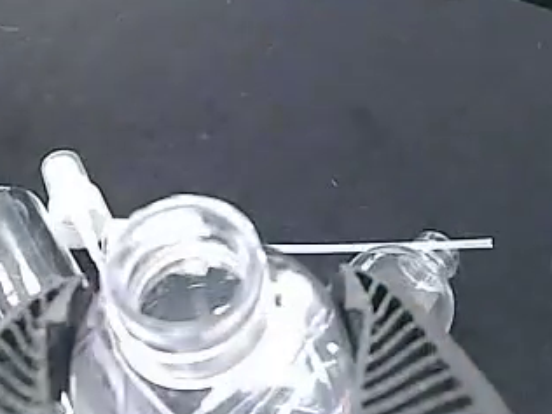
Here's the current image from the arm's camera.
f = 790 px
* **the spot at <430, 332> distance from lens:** 0.113 m
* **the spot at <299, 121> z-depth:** 0.355 m
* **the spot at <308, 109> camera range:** 0.361 m
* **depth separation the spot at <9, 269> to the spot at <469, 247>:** 0.043 m
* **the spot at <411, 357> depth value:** 0.109 m
